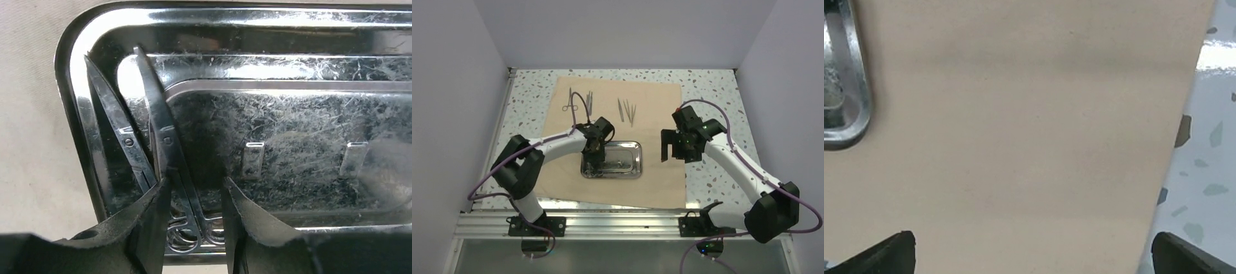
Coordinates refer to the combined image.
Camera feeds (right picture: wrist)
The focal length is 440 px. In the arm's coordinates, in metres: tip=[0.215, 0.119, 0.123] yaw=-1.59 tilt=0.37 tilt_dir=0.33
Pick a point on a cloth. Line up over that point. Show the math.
Cloth: at (1029, 82)
Spot straight below the gripper: (1061, 120)
Offset right in the picture ~ -0.018 m
Offset up in the picture ~ 0.022 m
Picture right, in the arm's axes = (cos(yaw), sin(yaw)) = (cos(-1.59), sin(-1.59)) = (-0.019, -1.000)
Picture up, in the arm's axes = (-sin(yaw), cos(yaw)) = (1.000, -0.019)
Move = offset right * picture right + offset up * picture up = -0.018 * (-0.019, -1.000) + 0.022 * (1.000, -0.019) = (0.022, 0.018) m
New position = tip + move = (0.215, 0.119) + (0.022, 0.018) = (0.237, 0.137) m
Length of the move = sqrt(0.022**2 + 0.018**2) = 0.028 m
Lined up before the move (within 0.02 m)? 0.028 >= 0.02, so no
